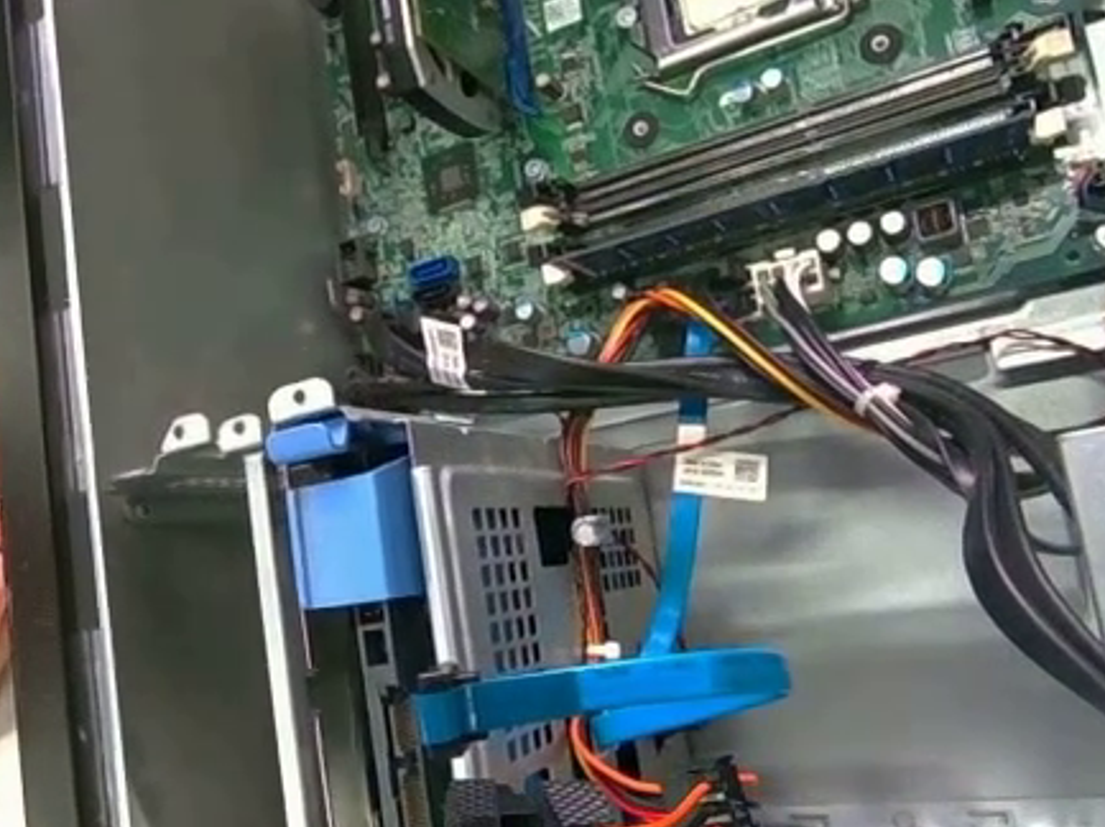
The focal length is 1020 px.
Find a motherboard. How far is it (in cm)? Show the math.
Pixel: (713, 52)
Edge pixels: (336, 93), (1079, 32)
Size in pixels = √((1079 − 336)² + (93 − 32)²) = 745 px
Actual size ≈ 25.5 cm
Distance from the camera = focal length × actual size / size in pixels = 1020 × 25.5 / 745 = 34.9 cm
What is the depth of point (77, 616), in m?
0.236
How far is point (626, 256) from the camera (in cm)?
31.7
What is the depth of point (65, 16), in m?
0.263
